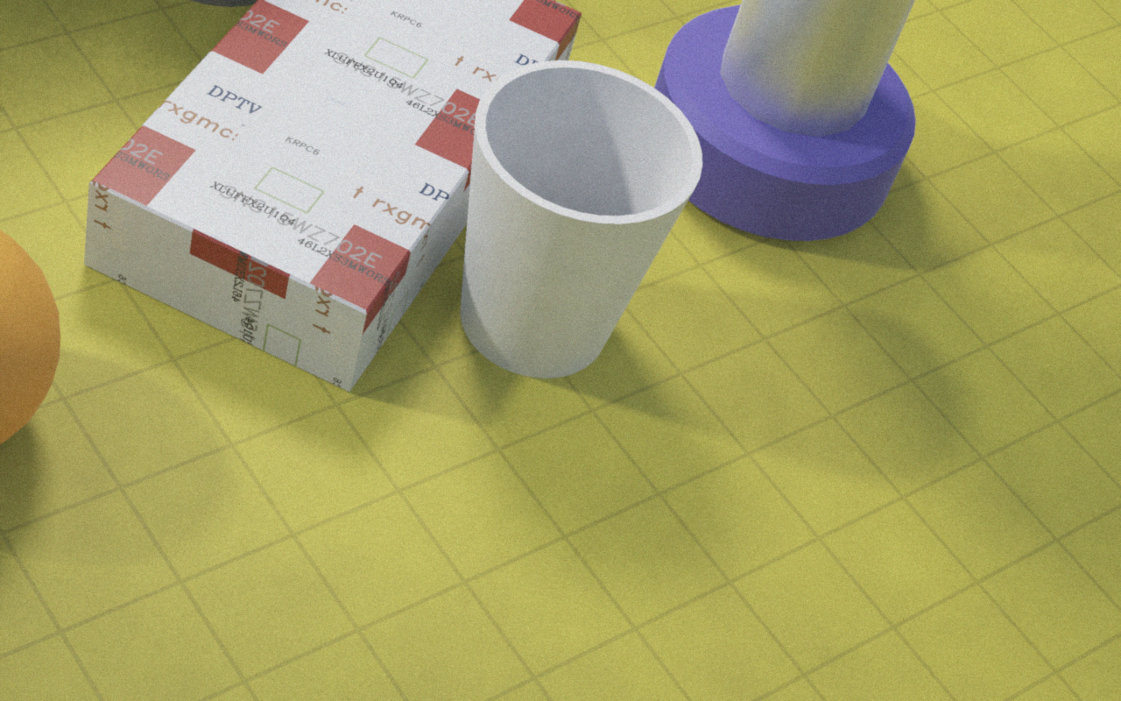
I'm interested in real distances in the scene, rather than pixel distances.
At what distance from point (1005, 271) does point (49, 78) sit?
331 millimetres

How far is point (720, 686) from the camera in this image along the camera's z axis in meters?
0.58

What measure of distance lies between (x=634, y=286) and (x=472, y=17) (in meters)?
0.13

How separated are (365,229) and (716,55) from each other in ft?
0.52

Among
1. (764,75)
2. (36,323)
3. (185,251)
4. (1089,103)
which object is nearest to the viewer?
(36,323)

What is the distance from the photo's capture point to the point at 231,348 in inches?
24.41

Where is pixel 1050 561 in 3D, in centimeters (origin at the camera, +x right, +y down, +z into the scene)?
(15.1, 6.5, 63.5)

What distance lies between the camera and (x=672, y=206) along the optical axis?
0.58 m

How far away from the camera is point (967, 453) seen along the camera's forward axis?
2.156ft

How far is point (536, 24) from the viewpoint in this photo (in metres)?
0.69

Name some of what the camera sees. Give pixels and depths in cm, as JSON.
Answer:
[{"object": "cup", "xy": [552, 254], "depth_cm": 58.8}]

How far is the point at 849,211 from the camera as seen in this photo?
2.284 feet

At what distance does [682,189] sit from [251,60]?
0.500ft

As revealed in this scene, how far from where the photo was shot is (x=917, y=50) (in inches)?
31.08

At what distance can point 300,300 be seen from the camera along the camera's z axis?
23.60 inches

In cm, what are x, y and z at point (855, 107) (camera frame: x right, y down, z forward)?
(9.8, -8.1, 68.5)

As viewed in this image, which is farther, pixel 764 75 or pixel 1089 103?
pixel 1089 103

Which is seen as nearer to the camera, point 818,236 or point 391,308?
point 391,308
